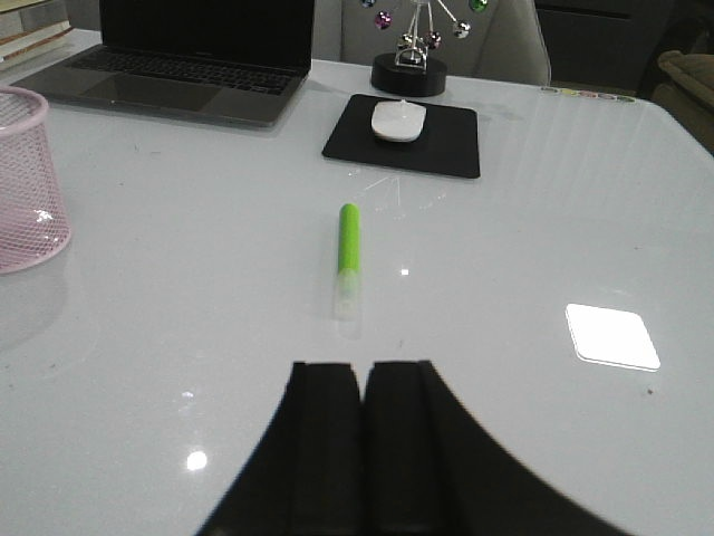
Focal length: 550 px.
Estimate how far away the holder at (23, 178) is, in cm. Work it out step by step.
True size ≈ 11.5 cm
Opposite edges: (35, 93), (35, 265)
Size in pixels = 265 − 93 = 172 px
Depth = focal length × true size ÷ size in pixels = 550 × 11.5 ÷ 172 = 36.8 cm
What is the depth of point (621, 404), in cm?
32.1
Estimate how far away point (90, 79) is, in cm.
66.2
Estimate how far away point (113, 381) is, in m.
0.303
